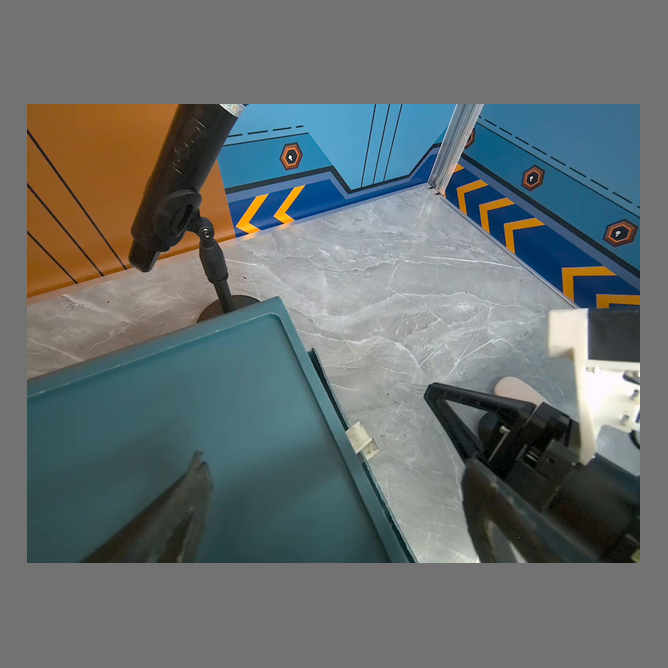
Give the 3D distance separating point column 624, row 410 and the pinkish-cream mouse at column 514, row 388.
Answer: From point column 624, row 410 to the pinkish-cream mouse at column 514, row 388 it is 0.250 m.
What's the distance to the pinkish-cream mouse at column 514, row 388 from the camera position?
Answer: The pinkish-cream mouse at column 514, row 388 is at a depth of 0.385 m.
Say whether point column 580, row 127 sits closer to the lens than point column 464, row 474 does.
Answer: No.
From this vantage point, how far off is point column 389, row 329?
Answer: From the viewpoint of this photo, point column 389, row 329 is 0.440 m away.
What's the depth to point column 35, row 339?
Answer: Point column 35, row 339 is at a depth of 0.368 m.
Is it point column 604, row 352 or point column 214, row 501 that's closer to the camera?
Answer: When point column 604, row 352 and point column 214, row 501 are compared by distance to the camera, the closer is point column 214, row 501.
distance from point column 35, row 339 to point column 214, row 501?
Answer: The direct distance between point column 35, row 339 and point column 214, row 501 works out to 0.445 m.
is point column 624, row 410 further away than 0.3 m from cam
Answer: No.
